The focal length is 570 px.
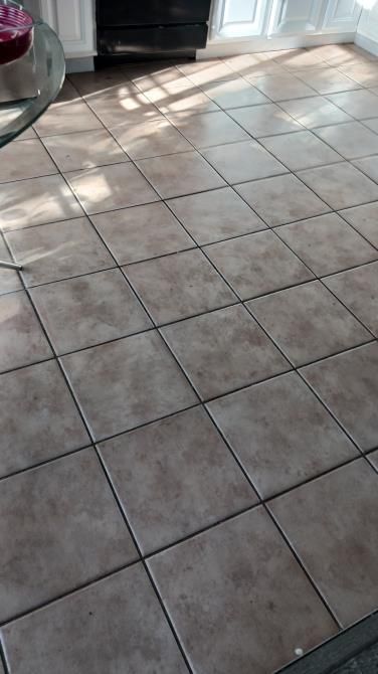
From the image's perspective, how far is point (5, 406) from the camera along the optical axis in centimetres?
162

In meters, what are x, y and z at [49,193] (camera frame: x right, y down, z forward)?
(-0.60, -0.61, 2.42)

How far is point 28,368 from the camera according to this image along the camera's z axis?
1.72 metres

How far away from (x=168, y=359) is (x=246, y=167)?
1299 millimetres

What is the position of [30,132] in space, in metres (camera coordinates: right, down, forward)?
(-0.78, -1.01, 2.79)

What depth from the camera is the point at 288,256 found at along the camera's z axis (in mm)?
2223

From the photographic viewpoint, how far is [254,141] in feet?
9.47

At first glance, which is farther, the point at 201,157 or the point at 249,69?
the point at 249,69

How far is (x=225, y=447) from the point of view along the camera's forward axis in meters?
1.58

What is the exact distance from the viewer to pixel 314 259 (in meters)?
2.22

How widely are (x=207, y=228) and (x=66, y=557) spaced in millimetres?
1425

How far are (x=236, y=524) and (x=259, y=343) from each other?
65cm

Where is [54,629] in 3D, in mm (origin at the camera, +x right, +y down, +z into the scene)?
(-288, 627, 1216)

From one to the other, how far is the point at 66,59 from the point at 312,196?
1.72 metres

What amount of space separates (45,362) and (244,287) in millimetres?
766

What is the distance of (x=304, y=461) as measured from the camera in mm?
1563

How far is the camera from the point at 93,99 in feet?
10.2

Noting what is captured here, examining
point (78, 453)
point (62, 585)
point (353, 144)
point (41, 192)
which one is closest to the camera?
point (62, 585)

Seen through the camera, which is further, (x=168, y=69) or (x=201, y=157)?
(x=168, y=69)

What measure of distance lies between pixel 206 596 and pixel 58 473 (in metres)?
0.49

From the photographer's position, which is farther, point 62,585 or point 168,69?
point 168,69

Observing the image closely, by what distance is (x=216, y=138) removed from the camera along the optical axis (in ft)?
9.45

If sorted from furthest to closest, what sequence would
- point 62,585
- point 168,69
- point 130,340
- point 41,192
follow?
1. point 168,69
2. point 41,192
3. point 130,340
4. point 62,585
